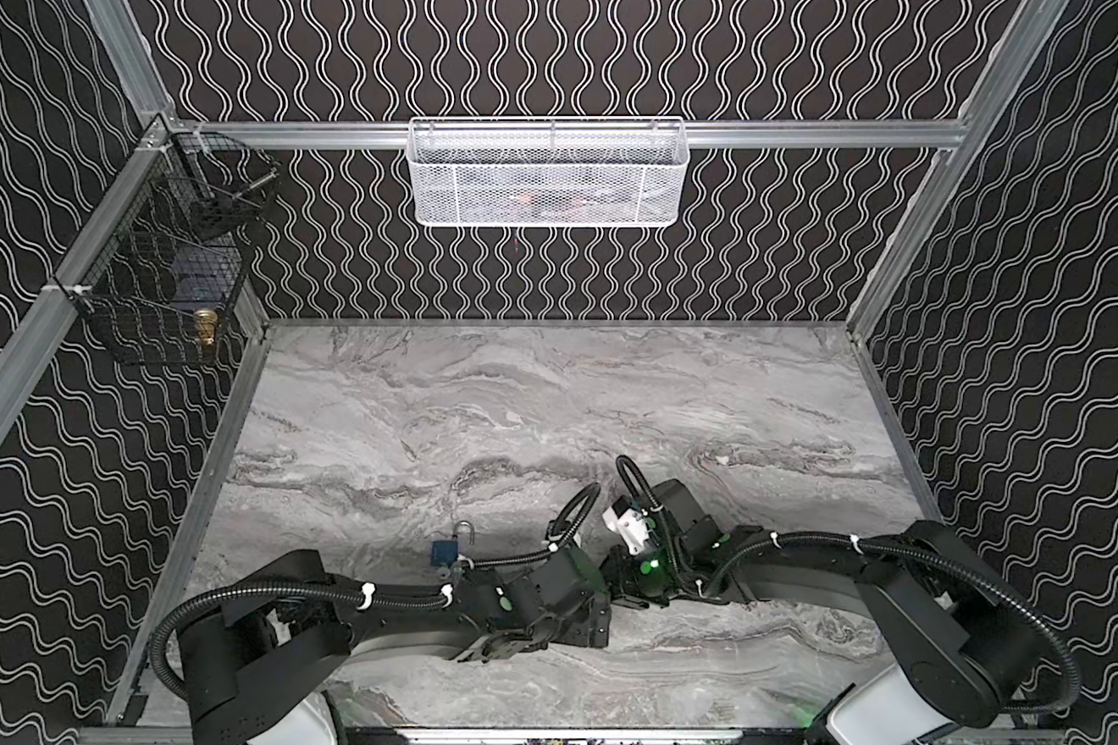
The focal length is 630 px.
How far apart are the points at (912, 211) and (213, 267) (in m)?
1.113
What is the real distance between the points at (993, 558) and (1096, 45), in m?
0.666
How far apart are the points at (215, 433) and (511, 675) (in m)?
0.671
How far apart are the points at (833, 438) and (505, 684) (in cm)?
66.6
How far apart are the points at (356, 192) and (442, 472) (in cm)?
48.7
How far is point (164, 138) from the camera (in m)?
0.914
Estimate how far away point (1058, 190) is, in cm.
78.3
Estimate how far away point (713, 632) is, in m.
0.865
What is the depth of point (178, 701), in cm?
80.9
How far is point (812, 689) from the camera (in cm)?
81.6
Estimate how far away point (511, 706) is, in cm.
80.5
